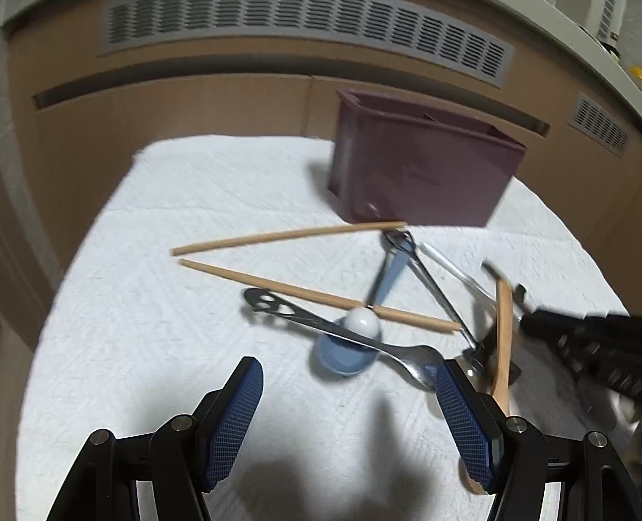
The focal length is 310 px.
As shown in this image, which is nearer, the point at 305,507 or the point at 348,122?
the point at 305,507

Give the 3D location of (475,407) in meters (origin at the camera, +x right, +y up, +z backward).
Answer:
(0.046, -0.044, -0.076)

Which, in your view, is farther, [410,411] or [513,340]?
[513,340]

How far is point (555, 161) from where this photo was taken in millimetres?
470

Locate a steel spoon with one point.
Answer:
(342,330)

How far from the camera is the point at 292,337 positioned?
0.592 feet

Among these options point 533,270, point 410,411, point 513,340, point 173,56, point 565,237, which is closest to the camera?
point 410,411

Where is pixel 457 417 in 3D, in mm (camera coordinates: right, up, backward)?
(45, -52, -85)

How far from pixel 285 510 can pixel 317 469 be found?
2.7cm

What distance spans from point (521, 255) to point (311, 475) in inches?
11.69

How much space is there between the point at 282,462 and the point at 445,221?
25.9 centimetres

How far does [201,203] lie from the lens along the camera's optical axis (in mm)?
268

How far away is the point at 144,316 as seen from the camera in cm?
17.4

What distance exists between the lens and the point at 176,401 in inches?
5.45

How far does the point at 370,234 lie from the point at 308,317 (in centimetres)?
12.1

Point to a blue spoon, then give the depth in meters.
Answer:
(344, 360), 0.159 meters

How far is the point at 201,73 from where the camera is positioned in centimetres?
32.7

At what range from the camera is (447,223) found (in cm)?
29.2

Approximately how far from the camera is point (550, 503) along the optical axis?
0.327 ft
